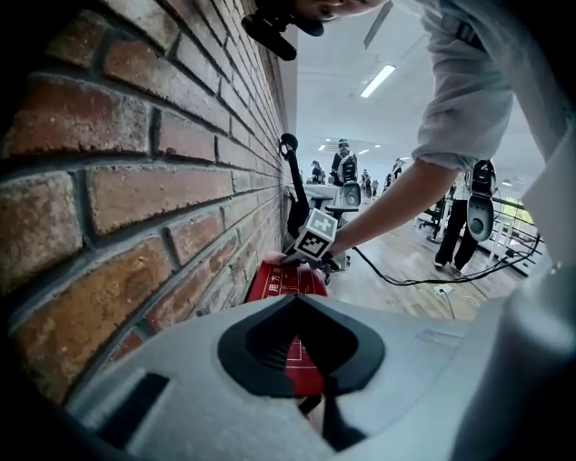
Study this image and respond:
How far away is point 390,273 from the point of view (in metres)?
1.229

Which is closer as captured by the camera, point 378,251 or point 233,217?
point 233,217

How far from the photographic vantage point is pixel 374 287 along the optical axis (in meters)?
1.063

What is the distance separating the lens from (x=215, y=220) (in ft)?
0.699

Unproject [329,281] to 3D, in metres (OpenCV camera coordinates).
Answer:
(0.377, 0.467, 1.185)

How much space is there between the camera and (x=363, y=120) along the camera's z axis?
2.713 m

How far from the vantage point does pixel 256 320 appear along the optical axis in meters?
0.070

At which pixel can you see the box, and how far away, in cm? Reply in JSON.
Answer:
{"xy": [288, 281], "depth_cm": 36.4}

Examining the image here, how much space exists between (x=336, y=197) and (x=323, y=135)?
9.701 feet

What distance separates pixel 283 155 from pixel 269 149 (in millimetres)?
466

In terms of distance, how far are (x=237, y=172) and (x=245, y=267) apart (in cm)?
24.0

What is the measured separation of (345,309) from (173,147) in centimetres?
21.8

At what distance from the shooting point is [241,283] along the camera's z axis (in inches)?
12.49

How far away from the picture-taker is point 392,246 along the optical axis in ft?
5.793

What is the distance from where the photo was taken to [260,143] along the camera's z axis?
46.1cm

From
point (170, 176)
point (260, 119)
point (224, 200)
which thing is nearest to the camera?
point (170, 176)

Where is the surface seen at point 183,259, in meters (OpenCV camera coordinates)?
(-0.123, 0.035, 0.139)

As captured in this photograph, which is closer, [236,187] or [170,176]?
[170,176]
